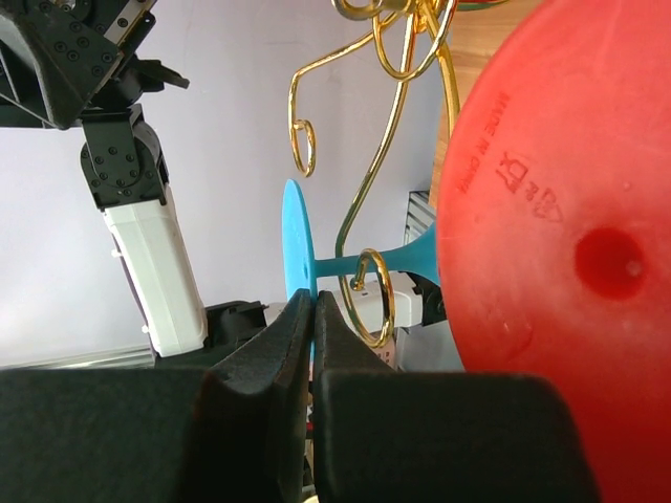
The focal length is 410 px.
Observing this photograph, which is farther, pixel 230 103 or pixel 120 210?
pixel 230 103

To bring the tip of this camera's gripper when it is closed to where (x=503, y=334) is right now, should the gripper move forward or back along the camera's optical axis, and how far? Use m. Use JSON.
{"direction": "back", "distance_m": 0.075}

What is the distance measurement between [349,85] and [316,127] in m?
0.092

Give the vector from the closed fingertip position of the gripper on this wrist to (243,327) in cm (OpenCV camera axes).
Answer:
(-9.7, 7.2, 32.5)

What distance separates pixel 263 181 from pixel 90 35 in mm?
514

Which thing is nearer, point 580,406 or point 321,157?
point 580,406

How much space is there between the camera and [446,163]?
83 mm

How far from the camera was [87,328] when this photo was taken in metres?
0.774

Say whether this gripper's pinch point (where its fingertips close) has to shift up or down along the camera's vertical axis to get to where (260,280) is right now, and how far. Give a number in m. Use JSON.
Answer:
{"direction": "down", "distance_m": 0.044}

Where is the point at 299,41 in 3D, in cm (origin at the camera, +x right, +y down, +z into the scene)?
(-5.3, -33.5, 65.4)

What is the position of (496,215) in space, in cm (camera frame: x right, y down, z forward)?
(3.0, -0.6, 7.3)

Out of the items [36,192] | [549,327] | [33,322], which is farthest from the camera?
[33,322]

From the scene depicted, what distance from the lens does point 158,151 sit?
370mm

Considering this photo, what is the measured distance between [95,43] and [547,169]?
262 mm

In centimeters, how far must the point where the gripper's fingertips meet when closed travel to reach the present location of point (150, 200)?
27.8

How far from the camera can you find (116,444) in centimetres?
3.0

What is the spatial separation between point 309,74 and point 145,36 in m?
0.447

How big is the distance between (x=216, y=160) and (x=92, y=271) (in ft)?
0.994

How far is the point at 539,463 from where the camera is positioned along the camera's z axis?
0.029m

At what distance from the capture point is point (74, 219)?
0.681 metres

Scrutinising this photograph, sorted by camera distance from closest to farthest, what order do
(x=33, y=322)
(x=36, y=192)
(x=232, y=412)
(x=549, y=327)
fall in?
1. (x=232, y=412)
2. (x=549, y=327)
3. (x=36, y=192)
4. (x=33, y=322)

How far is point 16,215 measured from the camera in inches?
25.69

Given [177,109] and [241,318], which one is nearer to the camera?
[241,318]

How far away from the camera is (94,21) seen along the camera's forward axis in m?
0.249

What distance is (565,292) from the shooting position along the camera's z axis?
62 millimetres

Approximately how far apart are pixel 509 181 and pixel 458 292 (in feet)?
0.085

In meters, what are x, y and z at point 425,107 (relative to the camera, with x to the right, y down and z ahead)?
(0.174, -0.266, 0.763)
